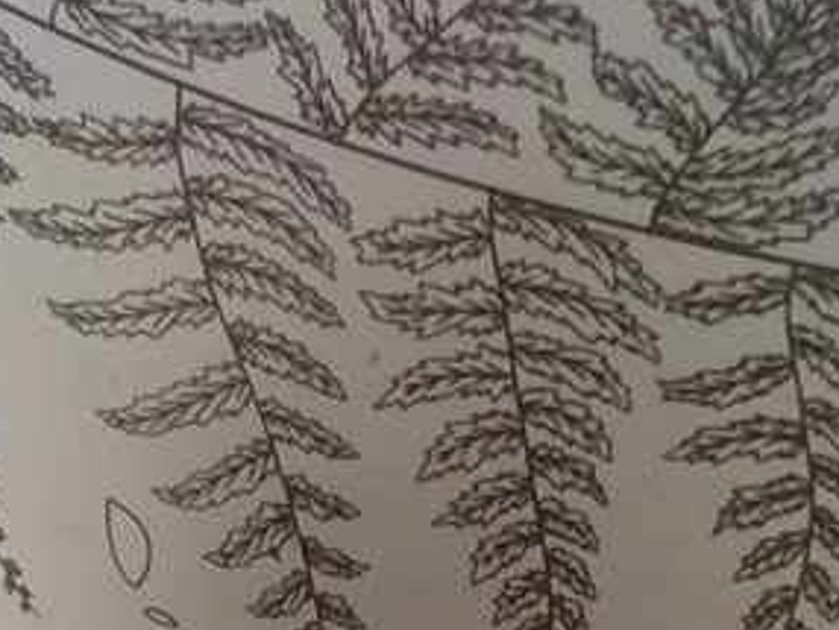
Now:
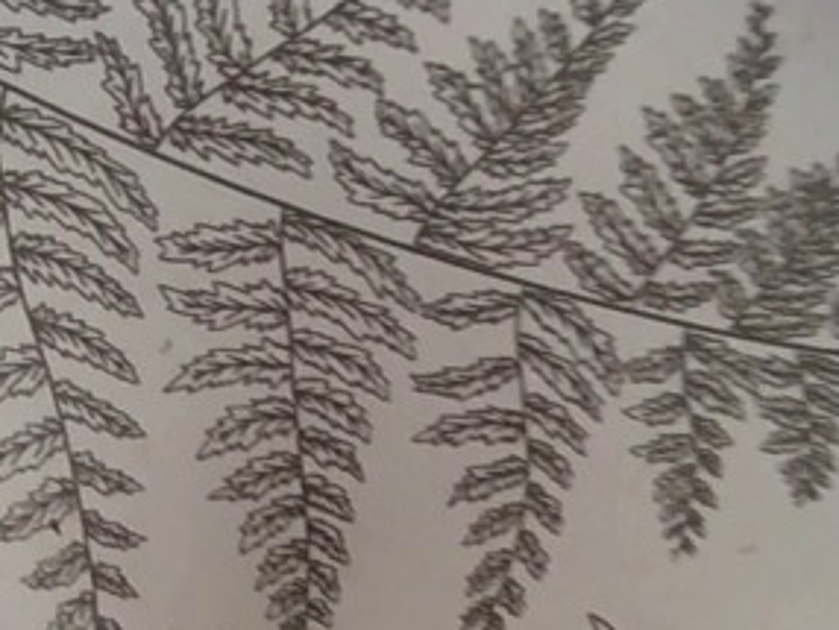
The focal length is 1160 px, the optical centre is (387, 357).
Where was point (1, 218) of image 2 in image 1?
[190, 228]
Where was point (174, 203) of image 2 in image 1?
[368, 198]
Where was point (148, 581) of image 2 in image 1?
[375, 613]
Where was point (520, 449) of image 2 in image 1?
[801, 467]
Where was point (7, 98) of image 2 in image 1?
[183, 97]
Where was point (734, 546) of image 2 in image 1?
out of view
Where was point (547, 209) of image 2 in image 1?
[819, 168]
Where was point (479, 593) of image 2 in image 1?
out of view
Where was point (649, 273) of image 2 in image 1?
out of view
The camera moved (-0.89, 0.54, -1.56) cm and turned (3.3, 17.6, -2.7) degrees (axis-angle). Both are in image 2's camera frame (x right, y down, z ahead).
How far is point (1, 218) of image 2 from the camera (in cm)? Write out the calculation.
Same point in image 1: (190, 228)
Lens distortion: small
Without the rotation = (190, 228) rotated by (-3.3, -17.6, 2.7) degrees = (-202, 267)
Parallax in x = -202 - 1 = -203 px
Pixels from centre = -202 - 387 = -589 px
Depth = (focal length · move right - pixels from centre · move ahead) / parallax = (1160 · (-0.89) - (-589) · (-1.56)) / (-203) = (-1032.4 - 918.84) / (-203) = -1951.24 / (-203) = 9.6 cm
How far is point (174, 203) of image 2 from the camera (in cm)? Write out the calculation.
Same point in image 1: (368, 198)
Lens distortion: small
Without the rotation = (368, 198) rotated by (-3.3, -17.6, 2.7) degrees = (6, 250)
Parallax in x = 6 - 174 = -168 px
Pixels from centre = 6 - 387 = -381 px
Depth = (focal length · move right - pixels from centre · move ahead) / parallax = (1160 · (-0.89) - (-381) · (-1.56)) / (-168) = (-1032.4 - 594.36) / (-168) = -1626.76 / (-168) = 9.7 cm
